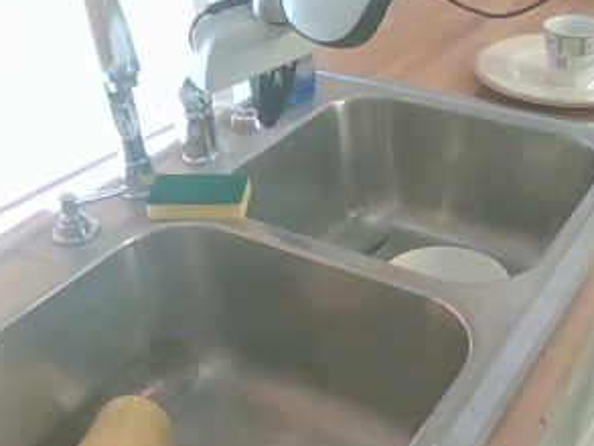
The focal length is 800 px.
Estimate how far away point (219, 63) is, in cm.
78.2
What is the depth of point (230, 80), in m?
0.81
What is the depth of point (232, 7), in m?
0.76
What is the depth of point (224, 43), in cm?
76.7
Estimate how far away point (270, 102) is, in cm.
88.3
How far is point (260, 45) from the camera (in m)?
0.81
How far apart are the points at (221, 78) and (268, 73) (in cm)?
6.8
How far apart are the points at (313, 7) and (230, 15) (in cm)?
16.4
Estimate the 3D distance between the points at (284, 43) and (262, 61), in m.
0.03
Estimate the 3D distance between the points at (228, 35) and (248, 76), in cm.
6.3
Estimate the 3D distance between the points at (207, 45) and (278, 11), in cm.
7.6
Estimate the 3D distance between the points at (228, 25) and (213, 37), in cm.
1.9
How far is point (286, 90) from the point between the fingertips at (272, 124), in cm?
5.9
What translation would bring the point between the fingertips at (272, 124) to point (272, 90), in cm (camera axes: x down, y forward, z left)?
-2.9, -6.0, -0.5
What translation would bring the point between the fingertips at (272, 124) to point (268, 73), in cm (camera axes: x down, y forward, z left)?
-4.3, -8.2, -0.3
